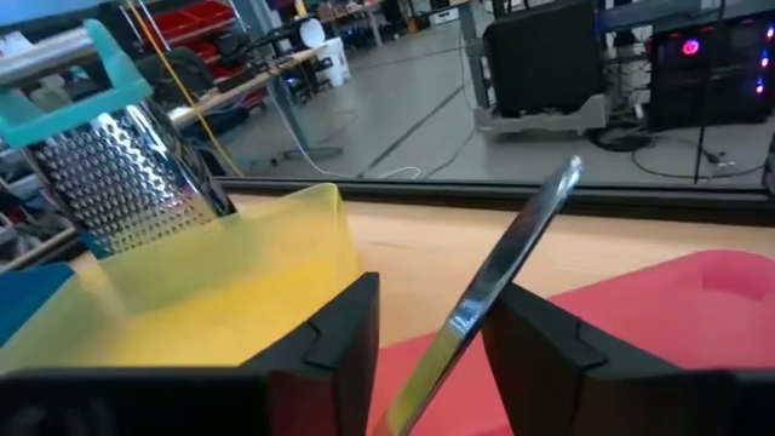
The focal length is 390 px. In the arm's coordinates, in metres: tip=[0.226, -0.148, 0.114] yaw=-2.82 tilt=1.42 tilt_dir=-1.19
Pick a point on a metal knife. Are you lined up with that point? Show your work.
Metal knife: at (484, 297)
Going straight down, the gripper lands: below the image
Offset right in the image ≈ 0.014 m
Offset up in the image ≈ -0.021 m, after correcting for the viewing angle (in raw pixels, the point is above the landing spot)
Image right, in the arm's axes = (cos(yaw), sin(yaw)) = (cos(-2.82), sin(-2.82)) = (-0.949, -0.316)
Image up, in the arm's axes = (-sin(yaw), cos(yaw)) = (0.316, -0.949)
Move = offset right × image right + offset up × image up = 0.014 × (-0.949, -0.316) + (-0.021) × (0.316, -0.949) = (-0.020, 0.016) m
New position = tip + move = (0.226, -0.148) + (-0.020, 0.016) = (0.206, -0.132) m
Distance to move = √((-0.020)² + 0.016²) = 0.026 m
Lined up (within 0.02 m)? 0.026 ≥ 0.02, so no
